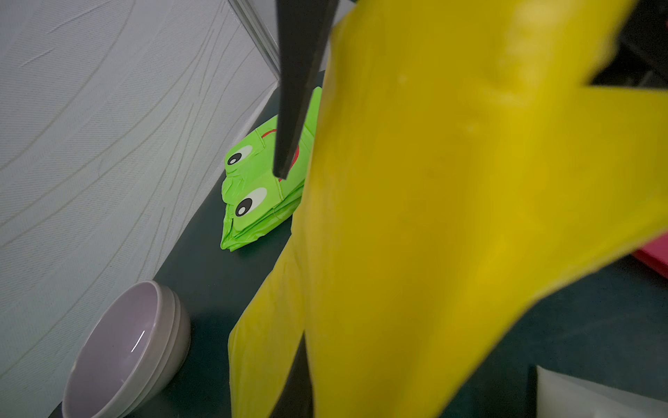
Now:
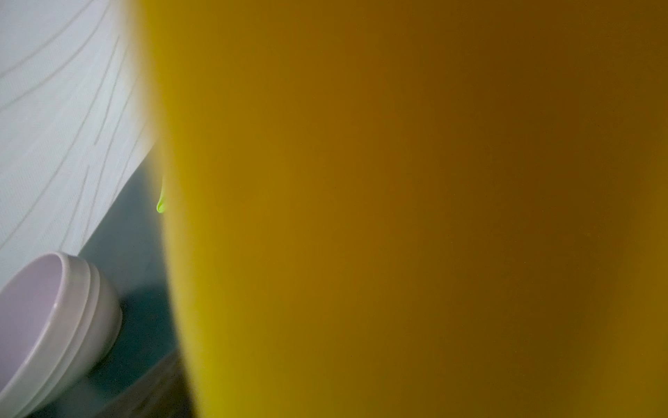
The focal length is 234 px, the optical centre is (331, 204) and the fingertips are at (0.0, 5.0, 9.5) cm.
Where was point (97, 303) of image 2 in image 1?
[178, 325]
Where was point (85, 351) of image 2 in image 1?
[168, 366]
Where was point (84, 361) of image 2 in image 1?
[165, 377]
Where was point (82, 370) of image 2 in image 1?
[162, 384]
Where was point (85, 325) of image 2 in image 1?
[170, 343]
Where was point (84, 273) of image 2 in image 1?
[171, 300]
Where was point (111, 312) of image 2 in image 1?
[186, 332]
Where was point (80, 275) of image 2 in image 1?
[169, 302]
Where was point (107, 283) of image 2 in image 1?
[184, 308]
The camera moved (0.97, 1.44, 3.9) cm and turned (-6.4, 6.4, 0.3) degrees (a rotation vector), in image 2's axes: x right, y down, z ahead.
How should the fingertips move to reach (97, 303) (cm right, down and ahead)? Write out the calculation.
Match in image 1: (178, 325)
Lens distortion: small
With the camera's turn undone = (178, 325) rotated by (6.4, -6.4, -0.3) degrees = (148, 303)
Shift in x = 148 - 97 = 51 px
Pixels from centre = 148 - 331 = -183 px
Depth = (focal length × move right - pixels from centre × move ahead) / shift = (234 × 0.97 - (-183) × 3.9) / 51 = (226.98 - (-713.7)) / 51 = 940.68 / 51 = 18.4 cm
Right of the camera ≈ -18.5 cm
Down from the camera ≈ 7.4 cm
Offset = (right, down, depth) - fingertips = (-18.5, 7.4, 18.4) - (0.0, 5.0, 9.5) = (-18.5, 2.4, 8.9) cm
Between the fingers? no
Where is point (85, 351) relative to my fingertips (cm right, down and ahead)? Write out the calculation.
Match in image 1: (168, 366)
Lens distortion: small
With the camera's turn undone = (168, 366) rotated by (6.4, -6.4, -0.3) degrees = (140, 343)
Shift in x = 140 - 85 = 55 px
Pixels from centre = 140 - 331 = -191 px
Depth = (focal length × move right - pixels from centre × move ahead) / shift = (234 × 0.97 - (-191) × 3.9) / 55 = (226.98 - (-744.9)) / 55 = 971.88 / 55 = 17.7 cm
Right of the camera ≈ -18.7 cm
Down from the camera ≈ 10.5 cm
Offset = (right, down, depth) - fingertips = (-18.7, 10.5, 17.7) - (0.0, 5.0, 9.5) = (-18.7, 5.5, 8.2) cm
Between the fingers? no
